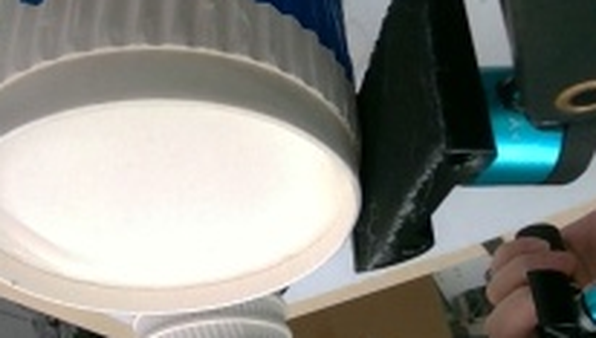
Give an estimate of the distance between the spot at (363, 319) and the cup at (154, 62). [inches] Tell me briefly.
80.1 inches
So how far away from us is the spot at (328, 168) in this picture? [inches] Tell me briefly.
The spot at (328, 168) sits about 3.5 inches away.
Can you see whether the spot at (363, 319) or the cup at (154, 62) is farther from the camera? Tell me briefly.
The more distant is the spot at (363, 319).
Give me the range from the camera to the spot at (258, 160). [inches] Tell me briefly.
Its depth is about 3.4 inches.
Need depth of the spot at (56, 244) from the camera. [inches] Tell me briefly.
Looks like 3.8 inches.
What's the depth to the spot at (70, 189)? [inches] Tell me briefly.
Looks like 3.4 inches.
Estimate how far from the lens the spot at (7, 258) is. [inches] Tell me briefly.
That's 3.7 inches.
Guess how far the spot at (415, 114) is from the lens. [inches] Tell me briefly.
Somewhere near 3.1 inches.
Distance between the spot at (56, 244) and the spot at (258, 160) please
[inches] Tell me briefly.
Around 1.5 inches.
